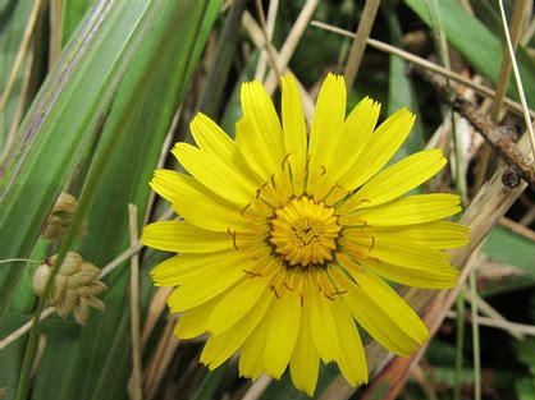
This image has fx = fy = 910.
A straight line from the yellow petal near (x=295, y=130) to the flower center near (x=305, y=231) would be 1.0 cm long.
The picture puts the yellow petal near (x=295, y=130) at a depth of 9.0 cm.
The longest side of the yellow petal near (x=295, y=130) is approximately 1.2 cm.
